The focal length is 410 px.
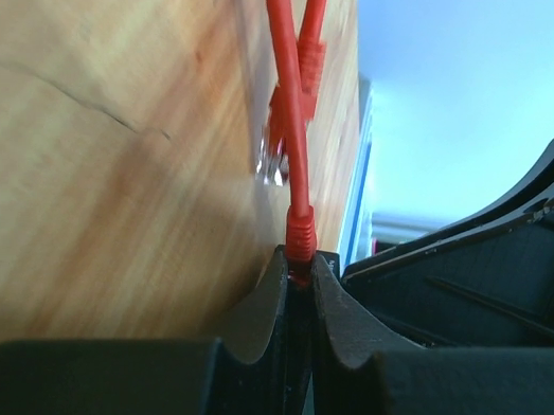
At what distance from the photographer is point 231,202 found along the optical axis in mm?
117

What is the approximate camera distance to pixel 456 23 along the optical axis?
355 mm

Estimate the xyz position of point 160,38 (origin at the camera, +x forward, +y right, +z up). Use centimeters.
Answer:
(7.6, -2.1, 3.1)

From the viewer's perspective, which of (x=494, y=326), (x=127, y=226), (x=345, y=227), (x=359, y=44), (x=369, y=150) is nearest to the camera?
(x=127, y=226)

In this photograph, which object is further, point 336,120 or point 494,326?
point 336,120

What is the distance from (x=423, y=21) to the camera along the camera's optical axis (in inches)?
14.22

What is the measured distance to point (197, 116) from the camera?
93 millimetres

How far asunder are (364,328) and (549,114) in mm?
456

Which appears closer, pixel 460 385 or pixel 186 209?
pixel 460 385

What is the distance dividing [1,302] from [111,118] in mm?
30

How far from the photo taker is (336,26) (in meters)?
0.23

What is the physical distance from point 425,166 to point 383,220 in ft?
0.48

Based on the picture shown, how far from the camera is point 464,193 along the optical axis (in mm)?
574

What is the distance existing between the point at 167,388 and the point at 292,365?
109mm

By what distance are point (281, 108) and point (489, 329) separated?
0.11 meters

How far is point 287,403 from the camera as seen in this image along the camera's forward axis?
0.13 meters

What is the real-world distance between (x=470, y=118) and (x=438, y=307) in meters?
0.37

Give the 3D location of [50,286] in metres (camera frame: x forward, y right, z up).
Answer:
(0.059, -0.032, -0.011)

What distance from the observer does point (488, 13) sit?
0.34 metres

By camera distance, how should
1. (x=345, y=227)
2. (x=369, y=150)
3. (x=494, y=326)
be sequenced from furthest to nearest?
(x=369, y=150) → (x=345, y=227) → (x=494, y=326)

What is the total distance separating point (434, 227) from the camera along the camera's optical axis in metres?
0.64

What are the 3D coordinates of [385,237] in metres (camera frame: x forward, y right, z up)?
(0.666, 0.177, -0.049)

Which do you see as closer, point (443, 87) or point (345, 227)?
point (345, 227)
